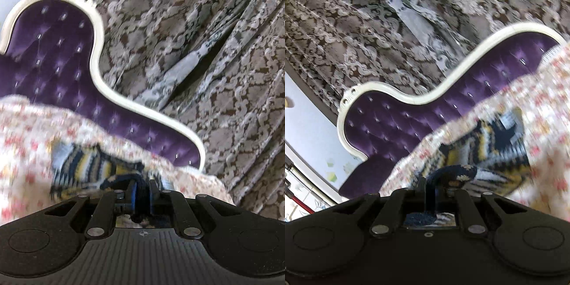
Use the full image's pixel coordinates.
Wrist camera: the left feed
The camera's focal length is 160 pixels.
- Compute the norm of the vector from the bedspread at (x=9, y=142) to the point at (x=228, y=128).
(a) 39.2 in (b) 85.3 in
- (a)
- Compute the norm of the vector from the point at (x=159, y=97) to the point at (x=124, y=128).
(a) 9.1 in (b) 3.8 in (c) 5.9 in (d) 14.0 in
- (a)
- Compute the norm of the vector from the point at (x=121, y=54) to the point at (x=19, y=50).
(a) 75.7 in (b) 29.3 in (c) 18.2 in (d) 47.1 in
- (c)
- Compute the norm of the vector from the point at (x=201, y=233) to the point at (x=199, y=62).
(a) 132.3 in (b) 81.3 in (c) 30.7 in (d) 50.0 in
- (c)
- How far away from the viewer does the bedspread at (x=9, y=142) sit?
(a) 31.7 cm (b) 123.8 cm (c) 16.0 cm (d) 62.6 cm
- (a)
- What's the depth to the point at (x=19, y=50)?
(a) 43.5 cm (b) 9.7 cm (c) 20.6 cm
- (a)
